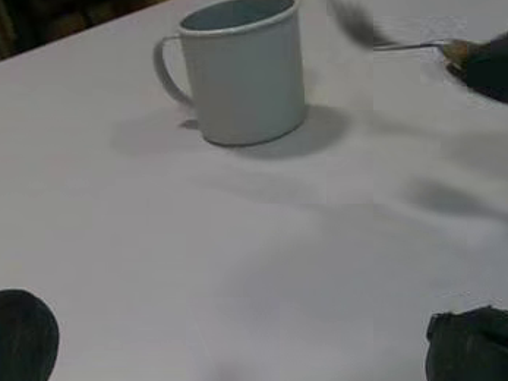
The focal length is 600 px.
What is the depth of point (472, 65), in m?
0.25
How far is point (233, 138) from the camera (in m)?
0.39
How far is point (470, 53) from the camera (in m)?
0.25
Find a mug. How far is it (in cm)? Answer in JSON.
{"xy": [233, 65], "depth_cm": 35.4}
